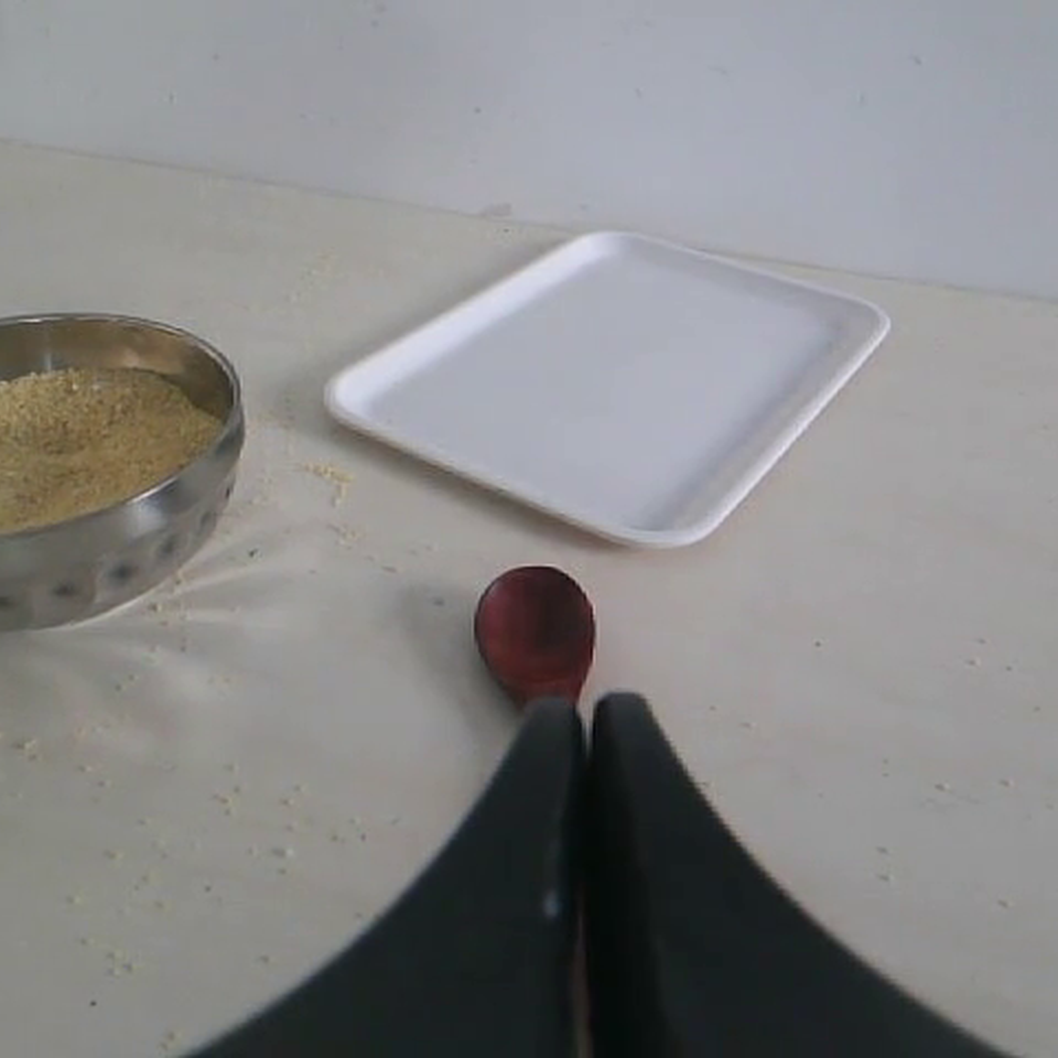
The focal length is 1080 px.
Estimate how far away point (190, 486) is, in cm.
34.7
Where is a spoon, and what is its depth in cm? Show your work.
Location: (534, 622)
Edges: (474, 638), (594, 638)
Size in pixels = 594 − 474 = 120 px
Real size ≈ 4.1 cm
Distance = focal length × real size ÷ size in pixels = 1080 × 4.1 ÷ 120 = 36.9 cm
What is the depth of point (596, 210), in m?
0.685
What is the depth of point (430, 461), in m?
0.464
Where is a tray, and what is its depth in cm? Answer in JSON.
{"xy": [622, 386], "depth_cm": 53.2}
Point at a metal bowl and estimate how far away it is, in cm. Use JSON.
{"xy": [67, 571], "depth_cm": 32.9}
